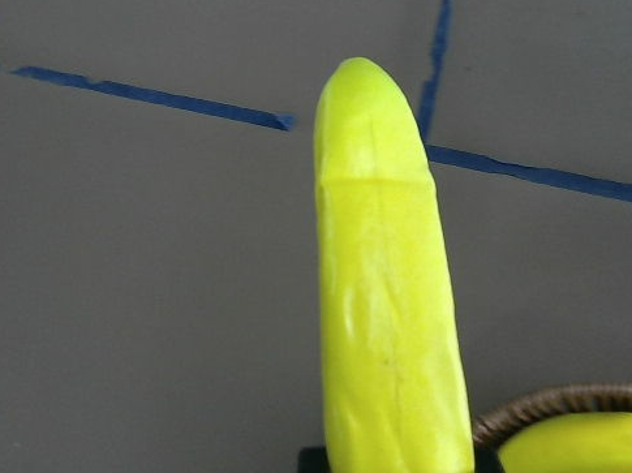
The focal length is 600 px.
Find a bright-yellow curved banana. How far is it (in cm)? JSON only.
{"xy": [391, 372], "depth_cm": 12.8}
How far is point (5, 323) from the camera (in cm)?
47.5
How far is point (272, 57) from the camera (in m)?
0.428
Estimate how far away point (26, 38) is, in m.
0.506
